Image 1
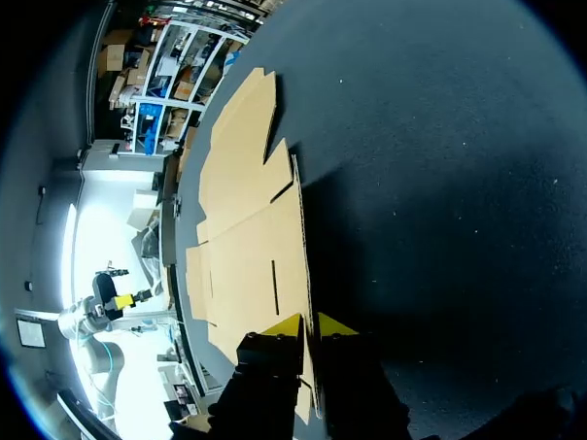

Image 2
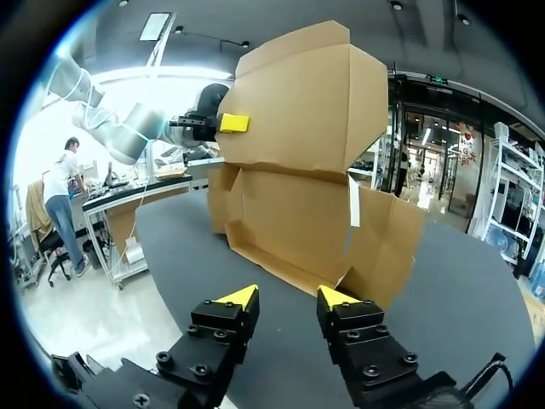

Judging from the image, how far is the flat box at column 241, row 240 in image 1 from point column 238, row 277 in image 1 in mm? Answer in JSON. {"result_mm": 42}
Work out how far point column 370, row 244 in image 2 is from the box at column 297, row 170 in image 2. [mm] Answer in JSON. {"result_mm": 113}
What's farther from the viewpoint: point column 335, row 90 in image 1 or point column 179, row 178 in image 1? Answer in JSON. {"result": "point column 179, row 178 in image 1"}
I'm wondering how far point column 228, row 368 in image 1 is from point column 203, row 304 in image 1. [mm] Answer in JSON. {"result_mm": 129}
